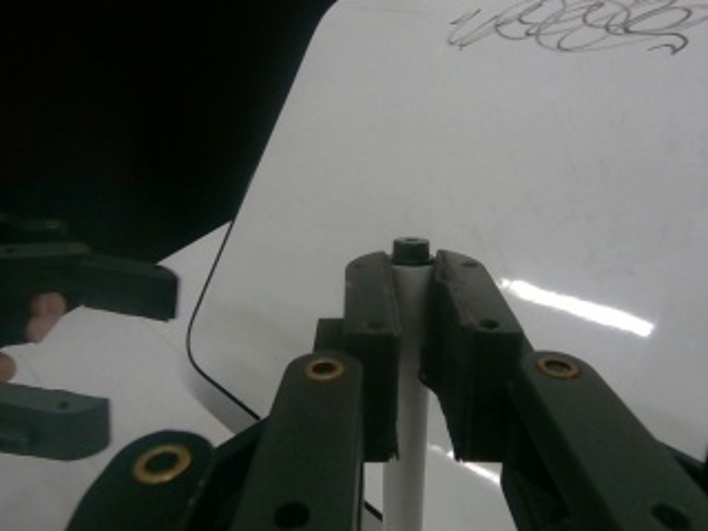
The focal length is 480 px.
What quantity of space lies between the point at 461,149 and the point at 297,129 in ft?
0.452

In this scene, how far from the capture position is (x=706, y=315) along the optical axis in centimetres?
16.6

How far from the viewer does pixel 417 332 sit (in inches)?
3.99

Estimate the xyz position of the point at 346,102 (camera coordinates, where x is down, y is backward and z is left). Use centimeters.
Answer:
(-10.9, -32.1, 0.5)

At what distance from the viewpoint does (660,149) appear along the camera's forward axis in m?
0.192

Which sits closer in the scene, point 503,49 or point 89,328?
point 503,49

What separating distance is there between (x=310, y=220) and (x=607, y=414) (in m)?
0.261

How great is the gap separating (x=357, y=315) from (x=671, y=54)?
206 millimetres

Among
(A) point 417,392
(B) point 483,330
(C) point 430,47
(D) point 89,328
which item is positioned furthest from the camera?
(D) point 89,328

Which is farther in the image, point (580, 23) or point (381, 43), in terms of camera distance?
point (381, 43)

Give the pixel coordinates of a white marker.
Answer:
(408, 441)

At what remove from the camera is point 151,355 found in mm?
417

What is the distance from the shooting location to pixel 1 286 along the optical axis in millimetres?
194

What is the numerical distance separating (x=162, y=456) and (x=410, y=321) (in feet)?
0.185

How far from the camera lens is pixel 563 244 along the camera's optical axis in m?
0.206

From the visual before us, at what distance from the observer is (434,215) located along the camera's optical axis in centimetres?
25.1

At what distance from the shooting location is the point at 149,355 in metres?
0.417

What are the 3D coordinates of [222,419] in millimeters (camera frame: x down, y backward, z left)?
(107, -337, 91)
